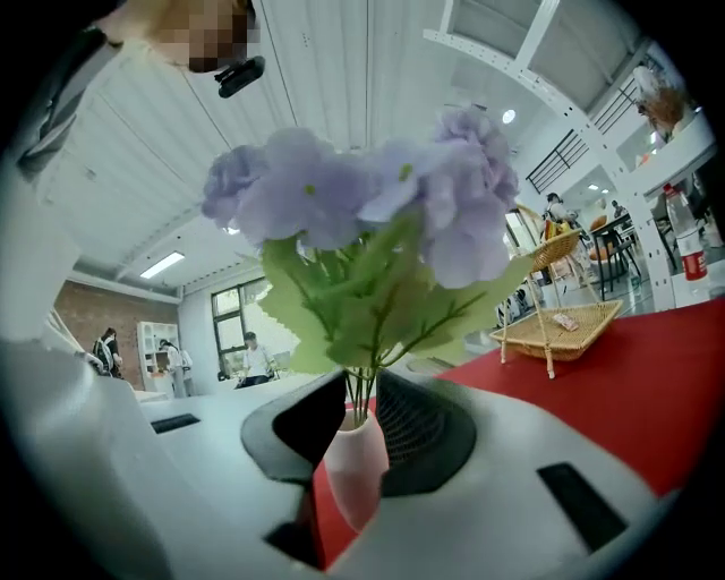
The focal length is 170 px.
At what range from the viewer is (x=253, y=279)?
138.00 inches

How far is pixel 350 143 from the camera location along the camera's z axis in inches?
63.95

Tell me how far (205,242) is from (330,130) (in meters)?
2.674

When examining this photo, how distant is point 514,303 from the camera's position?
1.974 metres

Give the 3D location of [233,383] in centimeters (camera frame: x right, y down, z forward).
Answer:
(-277.0, 206.5, 286.4)

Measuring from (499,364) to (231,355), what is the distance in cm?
466.1

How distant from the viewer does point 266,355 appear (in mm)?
2482

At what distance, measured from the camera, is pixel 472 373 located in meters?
0.330

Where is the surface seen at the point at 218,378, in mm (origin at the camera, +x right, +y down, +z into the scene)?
(-3309, 2094, 2925)

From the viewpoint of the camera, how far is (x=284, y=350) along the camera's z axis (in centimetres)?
317.0

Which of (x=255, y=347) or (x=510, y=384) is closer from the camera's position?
(x=510, y=384)

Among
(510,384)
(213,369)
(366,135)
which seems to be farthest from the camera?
(213,369)

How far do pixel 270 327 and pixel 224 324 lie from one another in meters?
1.333

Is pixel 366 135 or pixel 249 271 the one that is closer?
pixel 366 135

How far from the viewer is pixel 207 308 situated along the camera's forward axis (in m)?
3.346

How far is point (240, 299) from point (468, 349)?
4.474m

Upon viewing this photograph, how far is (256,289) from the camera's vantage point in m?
3.513

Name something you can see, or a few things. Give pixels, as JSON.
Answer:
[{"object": "pale vase", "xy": [357, 470]}]
